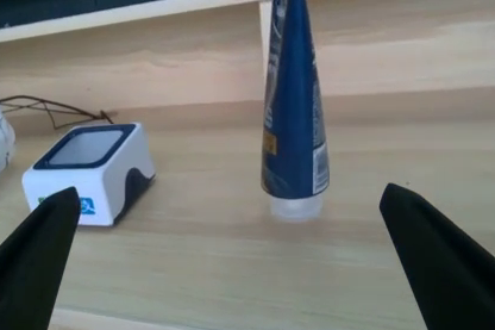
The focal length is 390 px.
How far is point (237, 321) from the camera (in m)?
0.25
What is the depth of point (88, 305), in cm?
29.0
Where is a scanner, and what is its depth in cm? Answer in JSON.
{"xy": [89, 173], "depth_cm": 35.5}
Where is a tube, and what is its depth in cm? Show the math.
Position in the image: (294, 107)
Edges: (263, 110), (323, 110)
Size in the image = 323 - 263 = 60 px
True size ~ 4.3 cm
Distance = focal length * true size / size in the image = 390 * 4.3 / 60 = 27.9 cm
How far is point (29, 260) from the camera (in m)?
0.09
